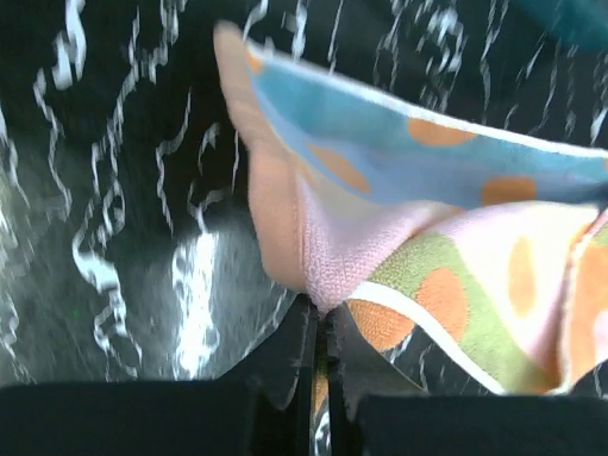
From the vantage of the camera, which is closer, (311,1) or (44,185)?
(44,185)

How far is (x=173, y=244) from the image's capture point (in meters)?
0.29

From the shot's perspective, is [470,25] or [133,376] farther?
[470,25]

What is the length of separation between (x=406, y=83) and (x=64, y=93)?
22.1 centimetres

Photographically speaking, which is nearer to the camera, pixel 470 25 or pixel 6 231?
pixel 6 231

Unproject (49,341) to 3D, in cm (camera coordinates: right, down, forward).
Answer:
(-14.5, 6.5, 26.8)

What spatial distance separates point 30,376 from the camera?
0.27 metres

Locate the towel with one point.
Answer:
[447,219]

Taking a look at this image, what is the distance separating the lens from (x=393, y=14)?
328mm

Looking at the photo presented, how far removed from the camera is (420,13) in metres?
0.34

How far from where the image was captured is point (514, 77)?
0.38 m

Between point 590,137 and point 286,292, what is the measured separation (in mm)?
322

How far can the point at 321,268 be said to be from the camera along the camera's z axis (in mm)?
131

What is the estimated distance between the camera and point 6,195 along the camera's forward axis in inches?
9.99

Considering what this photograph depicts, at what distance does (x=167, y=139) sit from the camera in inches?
11.07

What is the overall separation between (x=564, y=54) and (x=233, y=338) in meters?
0.36

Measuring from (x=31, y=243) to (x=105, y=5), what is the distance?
0.14 meters

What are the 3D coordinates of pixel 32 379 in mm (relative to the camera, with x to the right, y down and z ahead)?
(-154, 86, 267)
